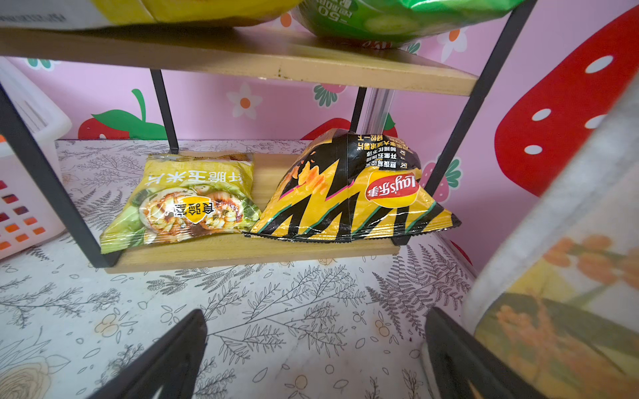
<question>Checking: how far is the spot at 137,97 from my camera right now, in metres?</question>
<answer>approx. 0.373m</answer>
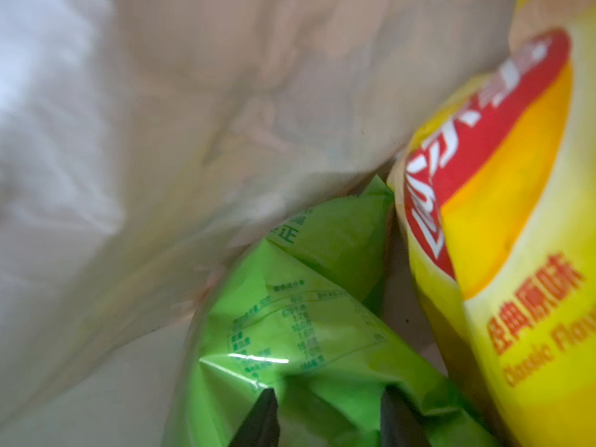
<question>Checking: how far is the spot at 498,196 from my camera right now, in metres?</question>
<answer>approx. 0.063m</answer>
